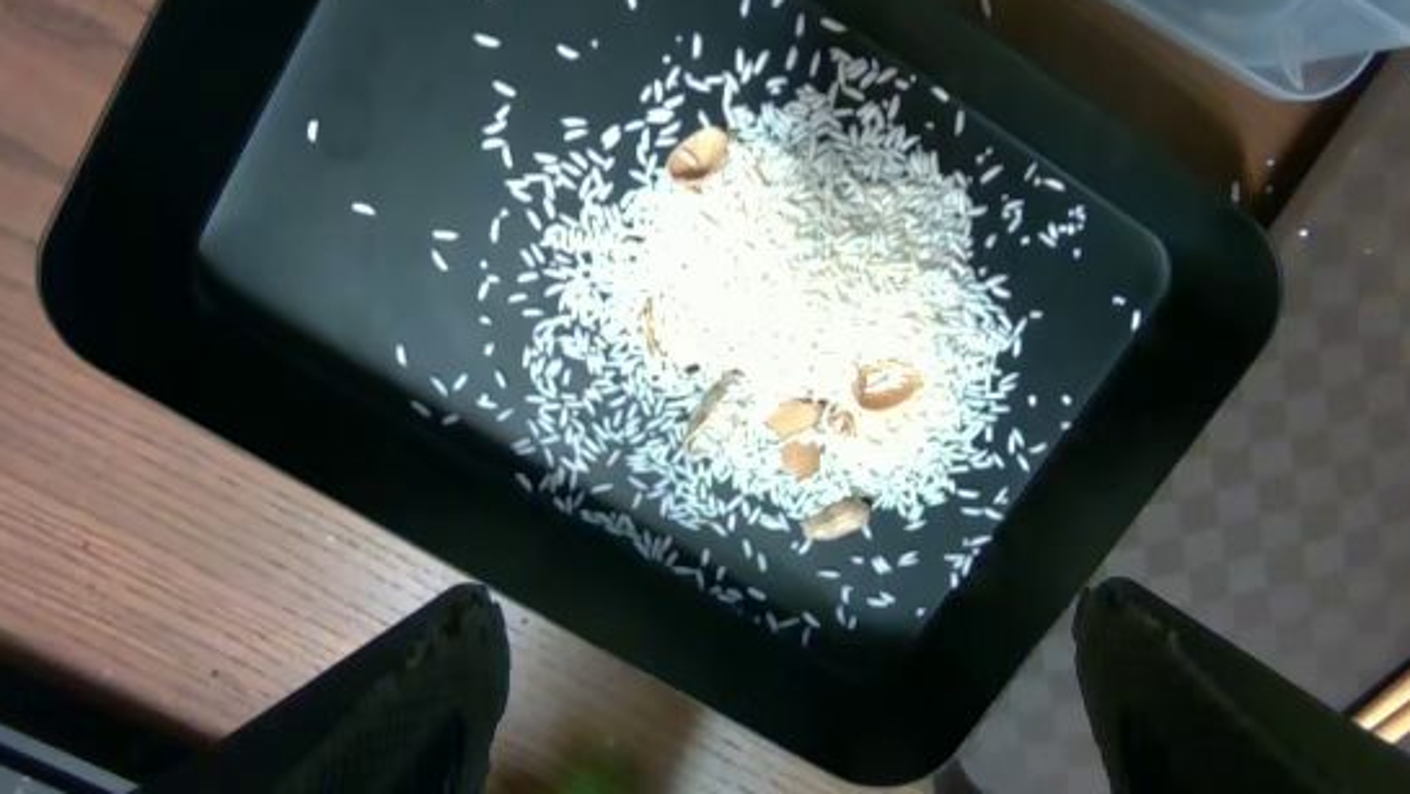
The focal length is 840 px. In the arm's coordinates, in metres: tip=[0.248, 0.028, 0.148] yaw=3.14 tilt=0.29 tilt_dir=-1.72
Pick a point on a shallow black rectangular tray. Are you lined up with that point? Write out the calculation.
Shallow black rectangular tray: pixel (213, 327)
Where the gripper would land: (760, 356)
Offset right in the image ≈ -0.159 m
Offset up in the image ≈ 0.008 m
Image right, in the arm's axes = (cos(yaw), sin(yaw)) = (cos(3.14), sin(3.14)) = (-1.000, 0.002)
Image up, in the arm's axes = (-sin(yaw), cos(yaw)) = (-0.002, -1.000)
Move = offset right × image right + offset up × image up = -0.159 × (-1.000, 0.002) + 0.008 × (-0.002, -1.000) = (0.159, -0.008) m
Goal = tip + move = (0.248, 0.028) + (0.159, -0.008) = (0.407, 0.020) m
Distance to move = √(0.159² + (-0.008)²) = 0.159 m
Lined up (within 0.02 m)? 0.159 ≥ 0.02, so no
